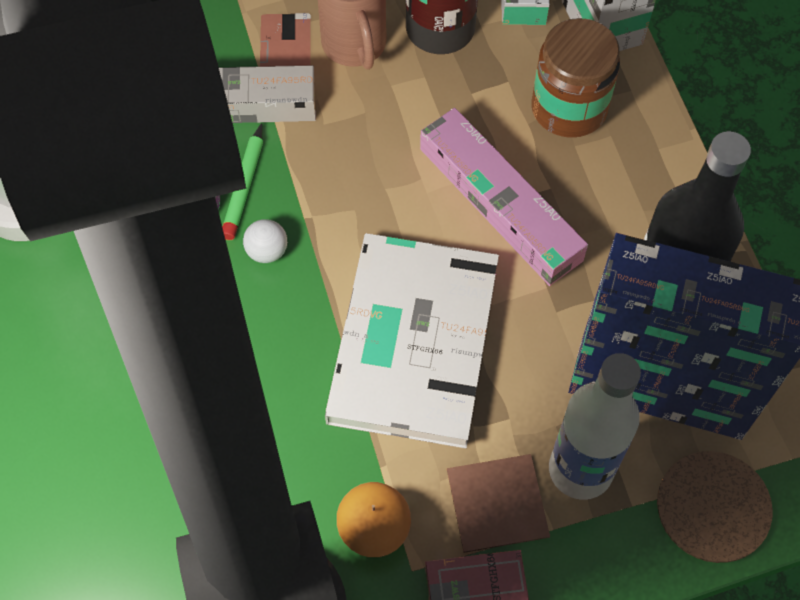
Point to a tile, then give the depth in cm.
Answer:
(497, 503), 118.0 cm

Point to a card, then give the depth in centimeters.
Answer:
(285,40), 140.7 centimeters

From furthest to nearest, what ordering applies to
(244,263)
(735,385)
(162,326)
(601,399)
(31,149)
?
(244,263) → (735,385) → (601,399) → (162,326) → (31,149)

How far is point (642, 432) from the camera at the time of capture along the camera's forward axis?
1.215 m

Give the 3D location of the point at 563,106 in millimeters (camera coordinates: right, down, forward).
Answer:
(164, -194, 1303)

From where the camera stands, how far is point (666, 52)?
237.4cm

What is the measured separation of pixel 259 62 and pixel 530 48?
0.958ft

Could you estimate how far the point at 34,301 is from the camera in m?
1.272

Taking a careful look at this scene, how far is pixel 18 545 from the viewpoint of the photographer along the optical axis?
1.167 m

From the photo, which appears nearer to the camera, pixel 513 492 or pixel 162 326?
pixel 162 326

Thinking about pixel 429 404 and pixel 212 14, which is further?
pixel 212 14

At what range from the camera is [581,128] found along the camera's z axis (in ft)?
4.381

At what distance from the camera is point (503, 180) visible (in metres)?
1.290

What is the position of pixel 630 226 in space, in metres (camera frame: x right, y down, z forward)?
(0.232, -0.074, 1.311)

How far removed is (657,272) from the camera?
3.427 ft

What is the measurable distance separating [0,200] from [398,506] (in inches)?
19.59

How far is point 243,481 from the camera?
2.767 feet

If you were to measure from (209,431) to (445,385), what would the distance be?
449 millimetres

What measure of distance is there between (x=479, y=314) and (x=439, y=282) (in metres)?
0.051
